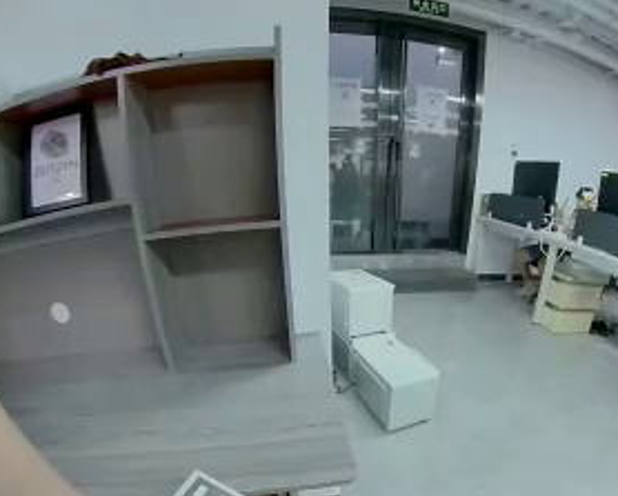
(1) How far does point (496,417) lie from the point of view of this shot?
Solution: 139.8 centimeters
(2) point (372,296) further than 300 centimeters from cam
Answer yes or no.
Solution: no
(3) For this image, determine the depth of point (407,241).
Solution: 369.4 centimeters
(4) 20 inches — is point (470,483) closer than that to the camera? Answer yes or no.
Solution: no
